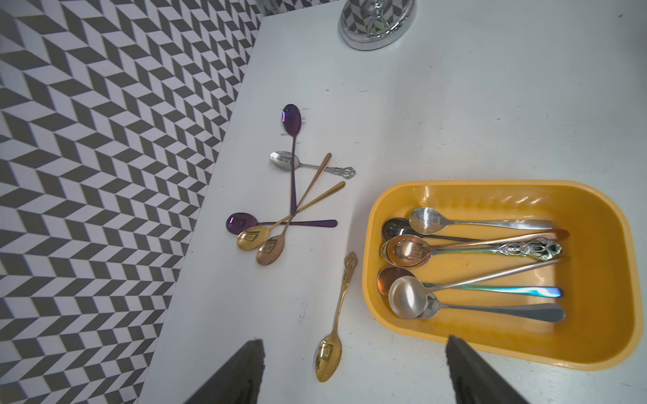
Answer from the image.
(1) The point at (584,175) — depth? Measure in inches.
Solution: 10.8 in
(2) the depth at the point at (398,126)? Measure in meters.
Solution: 0.372 m
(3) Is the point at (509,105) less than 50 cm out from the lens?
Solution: Yes
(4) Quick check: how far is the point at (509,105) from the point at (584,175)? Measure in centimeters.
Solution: 12.5 cm
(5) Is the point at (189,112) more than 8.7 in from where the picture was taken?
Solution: Yes
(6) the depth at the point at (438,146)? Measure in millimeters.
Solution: 341 mm
